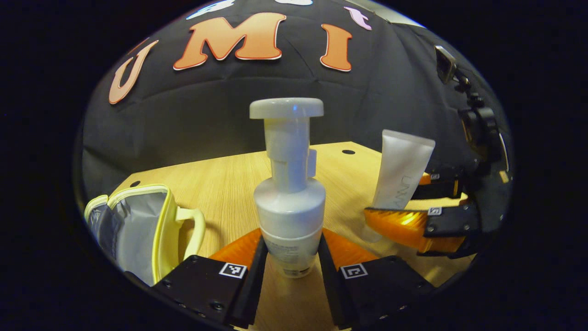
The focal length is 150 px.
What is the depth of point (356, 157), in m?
0.512
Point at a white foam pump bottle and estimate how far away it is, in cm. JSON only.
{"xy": [289, 216], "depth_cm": 7.7}
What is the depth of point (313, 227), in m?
0.088
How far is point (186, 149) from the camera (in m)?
0.460
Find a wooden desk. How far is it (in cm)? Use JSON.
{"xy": [220, 184], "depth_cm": 36.6}
